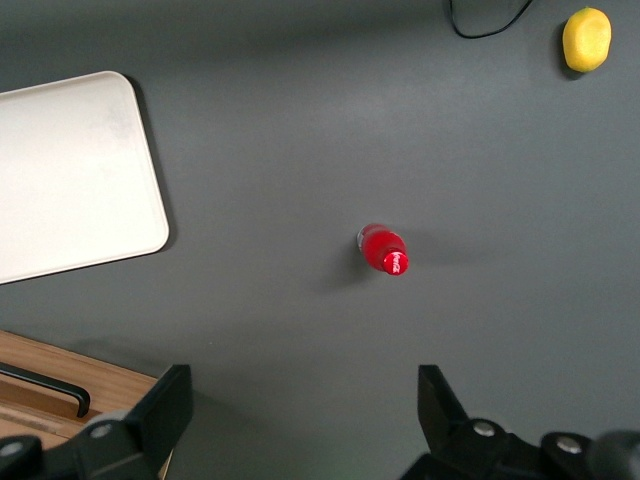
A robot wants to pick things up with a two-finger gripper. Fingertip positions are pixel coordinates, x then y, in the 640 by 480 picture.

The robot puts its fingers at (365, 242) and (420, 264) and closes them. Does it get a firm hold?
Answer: Yes

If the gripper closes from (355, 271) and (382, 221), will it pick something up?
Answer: No

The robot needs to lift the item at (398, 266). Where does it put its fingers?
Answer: [[378, 287], [396, 224]]

